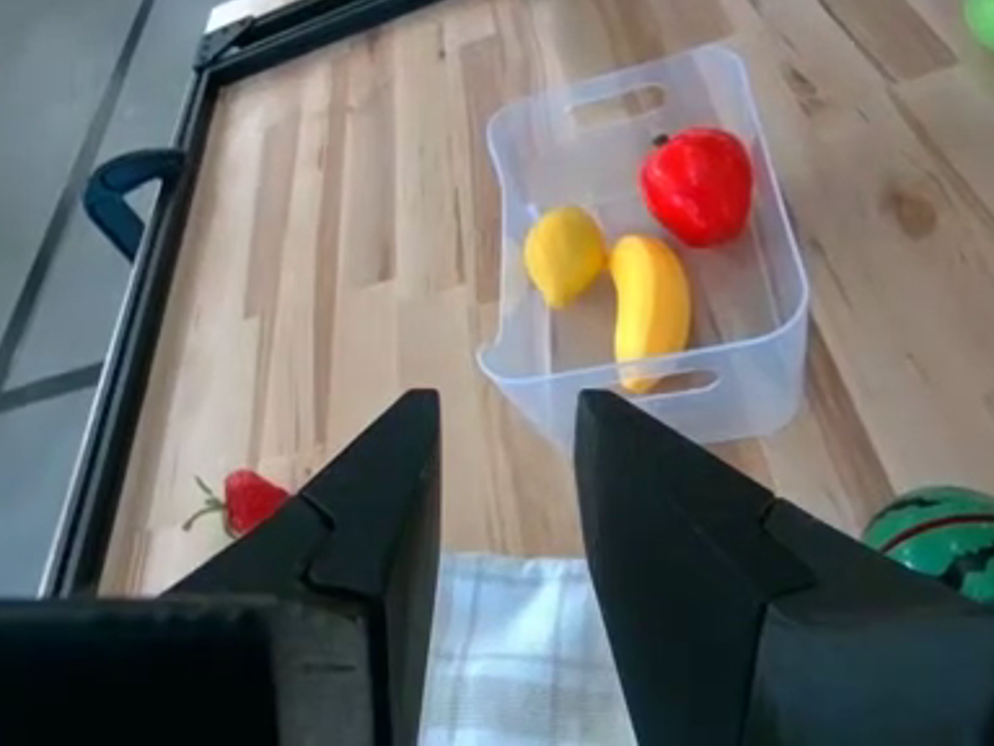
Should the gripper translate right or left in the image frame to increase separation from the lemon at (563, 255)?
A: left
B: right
A

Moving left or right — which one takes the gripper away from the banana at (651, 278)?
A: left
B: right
A

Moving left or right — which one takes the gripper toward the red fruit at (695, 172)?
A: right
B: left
A

